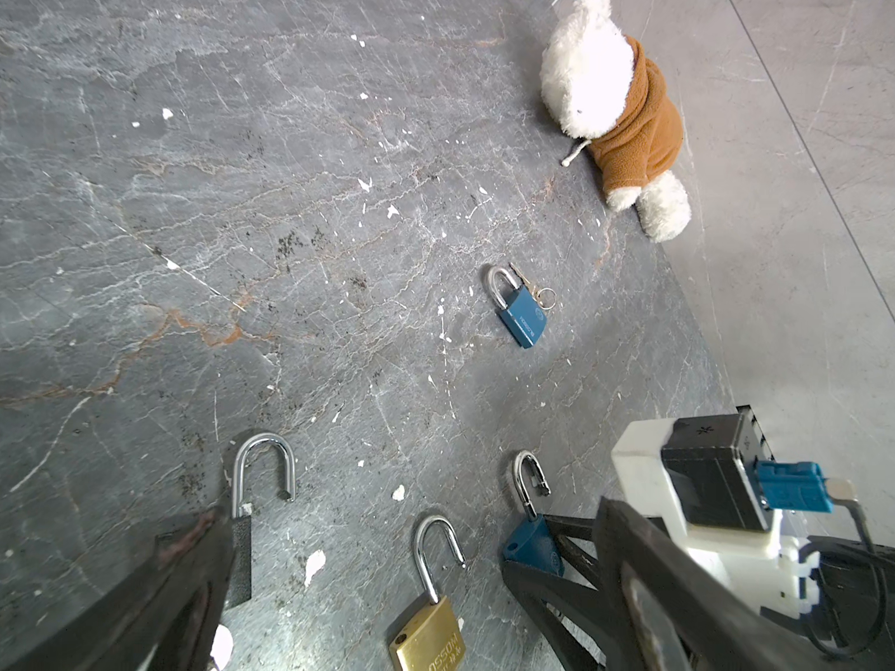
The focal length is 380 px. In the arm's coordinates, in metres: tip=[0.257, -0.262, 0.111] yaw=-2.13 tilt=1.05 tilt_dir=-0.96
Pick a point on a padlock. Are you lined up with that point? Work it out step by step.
Padlock: at (429, 644)
Where the gripper would land if lowered straight down: (291, 529)
Offset right in the picture ≈ 0.070 m
Offset up in the picture ≈ -0.046 m
Picture right, in the arm's axes = (cos(yaw), sin(yaw)) = (cos(-2.13), sin(-2.13)) = (-0.531, -0.848)
Picture up, in the arm's axes = (-sin(yaw), cos(yaw)) = (0.848, -0.531)
Move = offset right × picture right + offset up × picture up = 0.070 × (-0.531, -0.848) + (-0.046) × (0.848, -0.531) = (-0.076, -0.035) m
Goal = tip + move = (0.257, -0.262) + (-0.076, -0.035) = (0.181, -0.297) m
Length of the move = √((-0.076)² + (-0.035)²) = 0.084 m
Lined up (within 0.02 m)? 0.084 ≥ 0.02, so no
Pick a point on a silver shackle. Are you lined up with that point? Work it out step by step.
Silver shackle: at (437, 518)
Where the gripper would land if lowered straight down: (291, 529)
Offset right in the picture ≈ 0.078 m
Offset up in the picture ≈ 0.004 m
Picture right, in the arm's axes = (cos(yaw), sin(yaw)) = (cos(-2.13), sin(-2.13)) = (-0.531, -0.848)
Picture up, in the arm's axes = (-sin(yaw), cos(yaw)) = (0.848, -0.531)
Move = offset right × picture right + offset up × picture up = 0.078 × (-0.531, -0.848) + 0.004 × (0.848, -0.531) = (-0.038, -0.068) m
Goal = tip + move = (0.257, -0.262) + (-0.038, -0.068) = (0.219, -0.330) m
Length of the move = √((-0.038)² + (-0.068)²) = 0.078 m
Lined up (within 0.02 m)? 0.078 ≥ 0.02, so no
